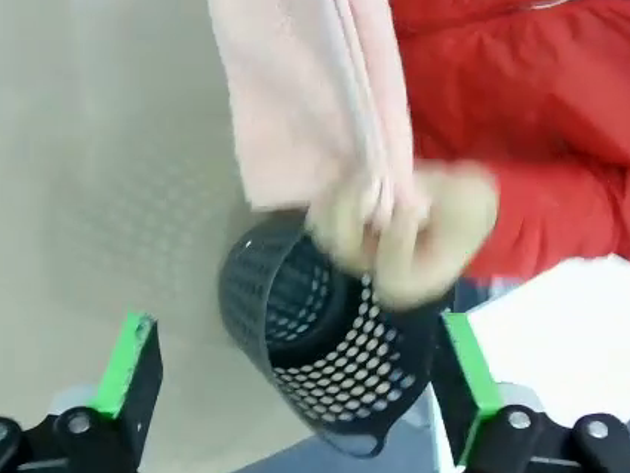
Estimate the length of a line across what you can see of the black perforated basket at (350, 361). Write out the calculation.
True size ≈ 27.2 cm
Opposite edges: (222, 270), (419, 395)
Size in pixels = √((419 − 222)² + (395 − 270)²) = 233 px
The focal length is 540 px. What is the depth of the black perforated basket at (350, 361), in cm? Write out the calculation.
Depth = focal length × true size ÷ size in pixels = 540 × 27.2 ÷ 233 = 63.0 cm
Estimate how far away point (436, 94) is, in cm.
59.7
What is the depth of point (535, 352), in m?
0.957
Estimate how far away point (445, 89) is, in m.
0.583
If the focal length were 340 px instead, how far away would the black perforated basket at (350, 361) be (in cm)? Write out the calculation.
Depth = focal length × true size ÷ size in pixels = 340 × 27.2 ÷ 233 = 39.7 cm
